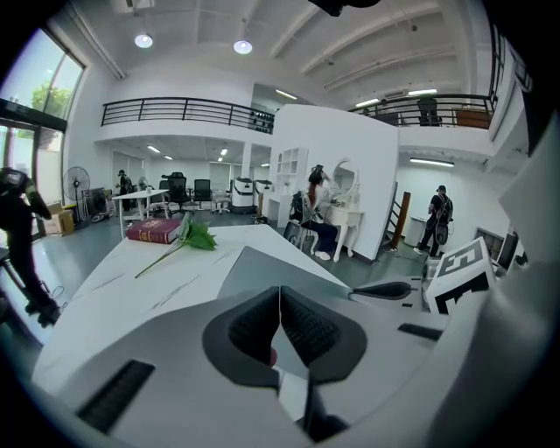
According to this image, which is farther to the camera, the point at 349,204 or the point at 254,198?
the point at 254,198

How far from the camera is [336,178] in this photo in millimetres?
2335

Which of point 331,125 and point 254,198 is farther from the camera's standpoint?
point 254,198

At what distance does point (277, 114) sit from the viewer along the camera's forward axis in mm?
4054

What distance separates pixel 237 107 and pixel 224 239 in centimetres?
519.6

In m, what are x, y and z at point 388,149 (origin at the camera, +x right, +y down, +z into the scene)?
(1.589, -1.027, 1.463)

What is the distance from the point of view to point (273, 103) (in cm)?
501.7

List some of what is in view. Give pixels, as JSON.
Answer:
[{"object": "grey cover", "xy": [268, 269]}]

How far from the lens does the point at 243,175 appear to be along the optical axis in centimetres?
443.8

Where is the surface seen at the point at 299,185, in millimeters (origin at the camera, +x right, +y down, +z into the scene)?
(495, -816, 3023)

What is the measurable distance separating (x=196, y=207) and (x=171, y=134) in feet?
8.151

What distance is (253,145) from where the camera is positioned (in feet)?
14.799

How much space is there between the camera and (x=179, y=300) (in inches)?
8.36

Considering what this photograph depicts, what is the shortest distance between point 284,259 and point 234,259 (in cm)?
16.2

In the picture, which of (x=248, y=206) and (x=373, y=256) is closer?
(x=373, y=256)

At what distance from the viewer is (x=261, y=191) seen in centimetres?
405.4

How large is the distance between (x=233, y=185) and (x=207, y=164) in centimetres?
424.0

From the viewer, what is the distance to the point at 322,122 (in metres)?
2.418
